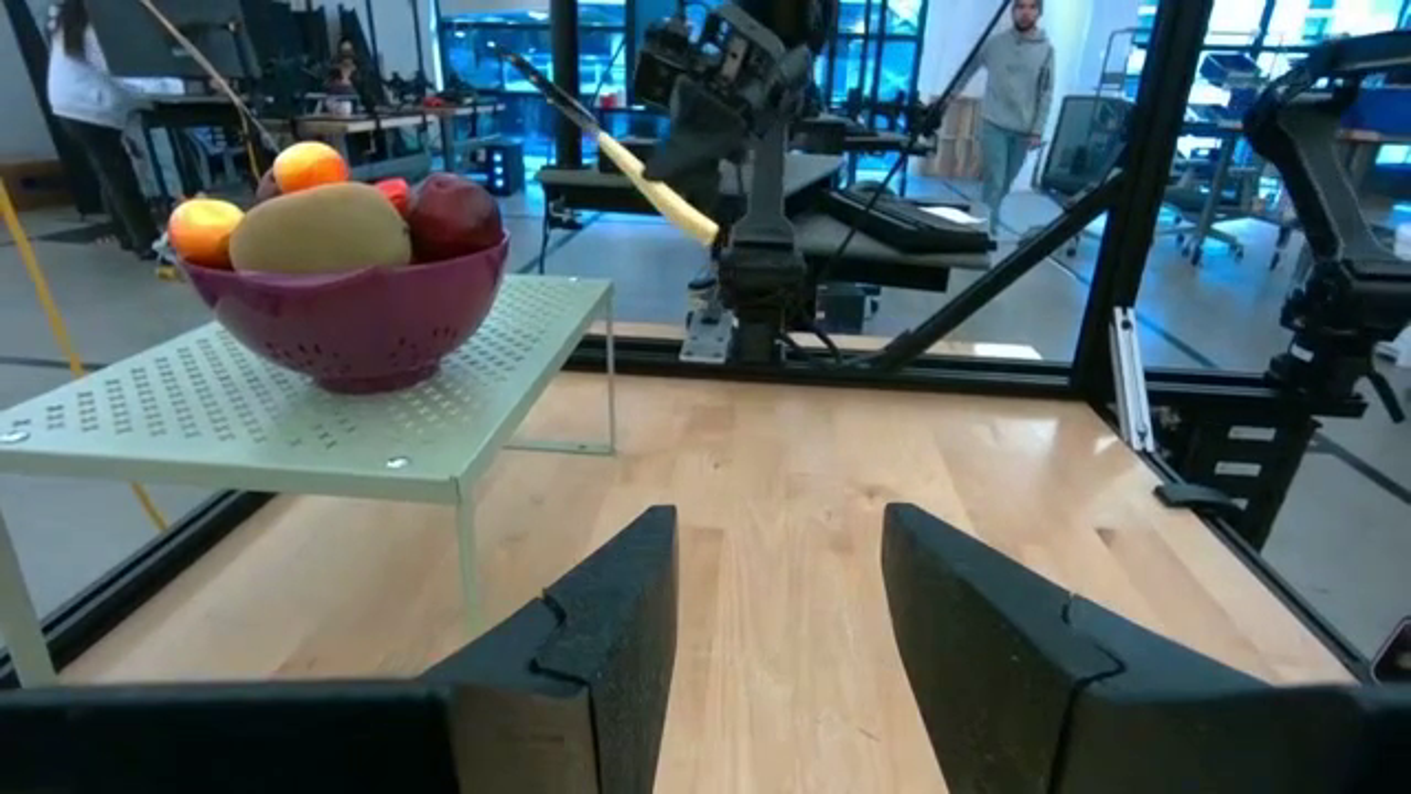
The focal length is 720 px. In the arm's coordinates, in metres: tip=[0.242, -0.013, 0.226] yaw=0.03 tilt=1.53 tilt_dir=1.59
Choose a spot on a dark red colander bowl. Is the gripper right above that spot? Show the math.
Dark red colander bowl: at (351, 309)
Going straight down, the gripper lands: below the image
Gap right in the image ≈ -0.161 m
Gap up in the image ≈ 0.200 m
Image right, in the arm's axes = (cos(yaw), sin(yaw)) = (cos(0.03), sin(0.03)) = (1.000, 0.030)
Image up, in the arm's axes = (-sin(yaw), cos(yaw)) = (-0.030, 1.000)
Move = gap right · image right + gap up · image up = -0.161 · (1.000, 0.030) + 0.200 · (-0.030, 1.000) = (-0.167, 0.195) m
New position = tip + move = (0.242, -0.013) + (-0.167, 0.195) = (0.075, 0.182) m
Length of the move = √((-0.167)² + 0.195²) = 0.257 m
Lined up (within 0.02 m)? 0.257 ≥ 0.02, so no
